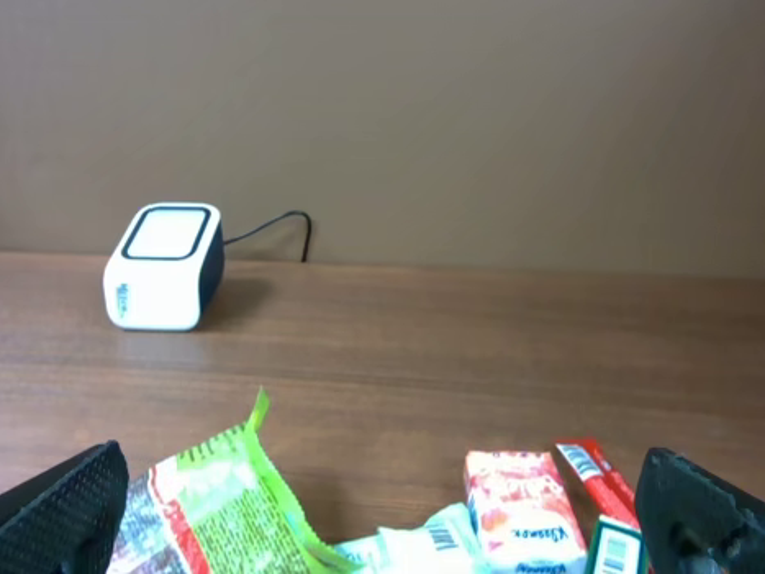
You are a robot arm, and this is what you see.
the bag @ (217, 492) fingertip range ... 18.4 centimetres
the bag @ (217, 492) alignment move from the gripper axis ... 7.8 centimetres to the left, 12.4 centimetres down
